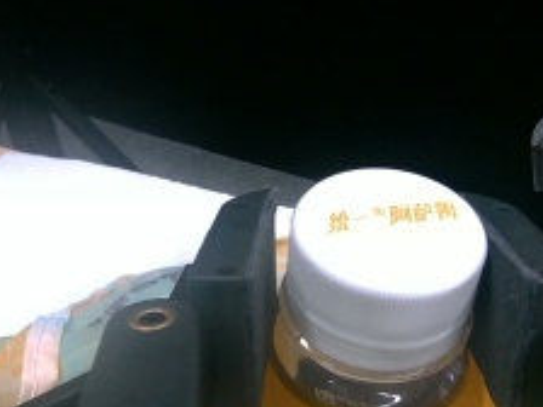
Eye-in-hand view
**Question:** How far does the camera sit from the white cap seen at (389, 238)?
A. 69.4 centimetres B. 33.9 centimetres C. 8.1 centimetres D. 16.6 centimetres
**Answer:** C

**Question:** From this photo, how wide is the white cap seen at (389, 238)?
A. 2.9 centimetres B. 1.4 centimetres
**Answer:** A

